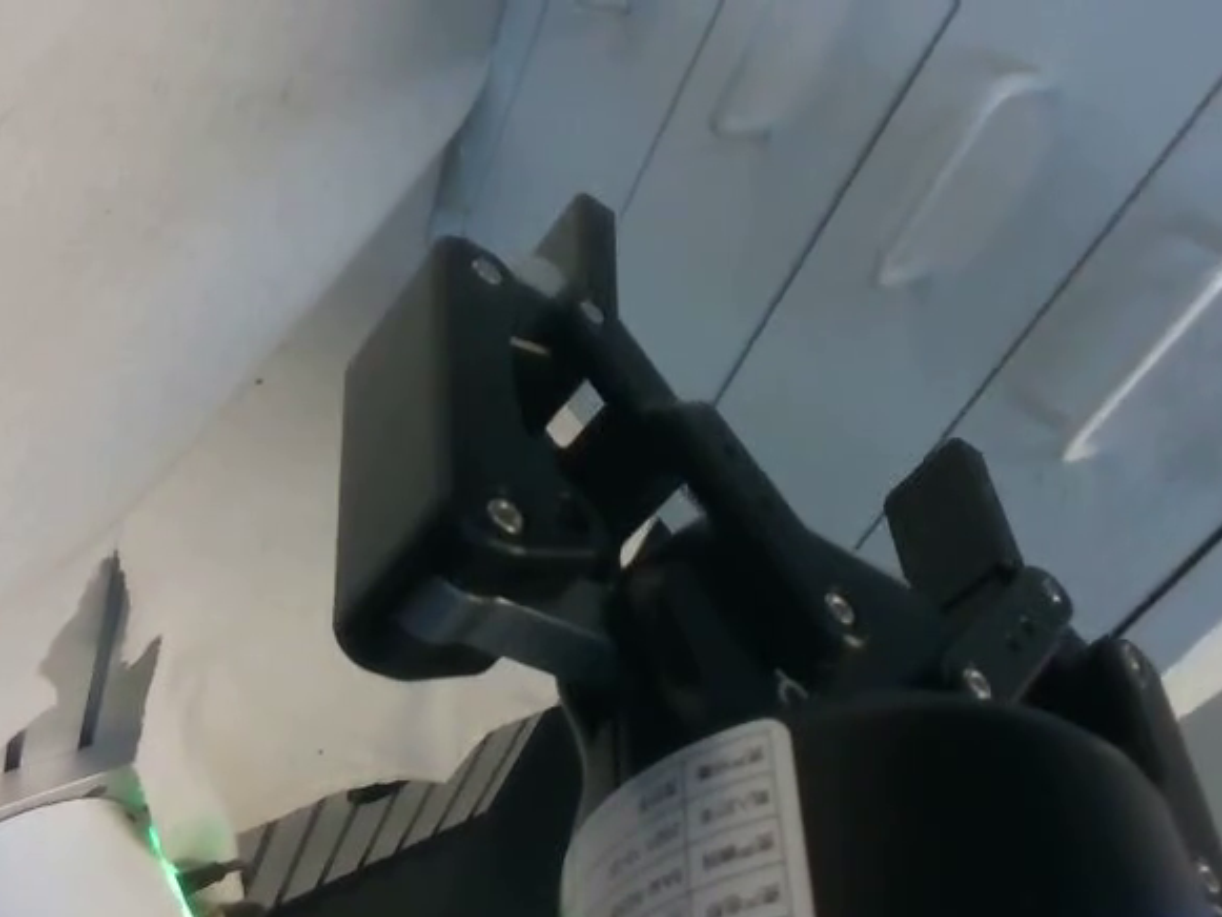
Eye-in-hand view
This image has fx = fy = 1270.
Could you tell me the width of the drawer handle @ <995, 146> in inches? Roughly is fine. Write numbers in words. one inch
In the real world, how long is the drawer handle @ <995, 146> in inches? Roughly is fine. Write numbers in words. two inches
